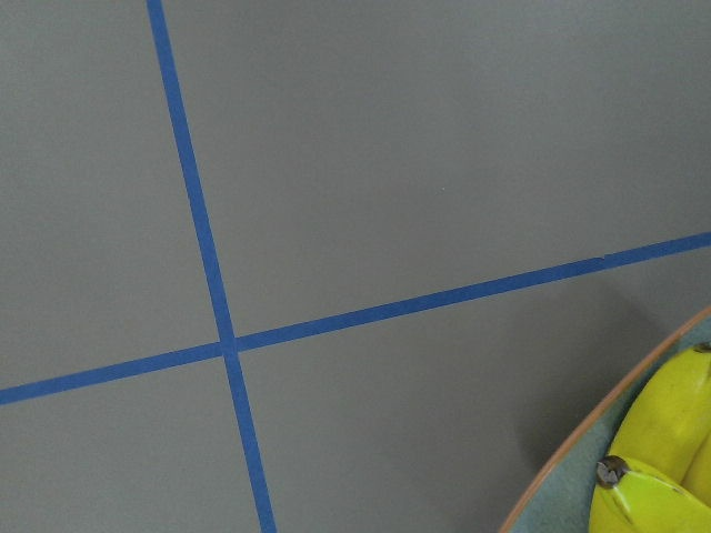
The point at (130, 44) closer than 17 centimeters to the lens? No.
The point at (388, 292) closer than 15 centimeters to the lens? No.
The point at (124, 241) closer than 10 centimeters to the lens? No.
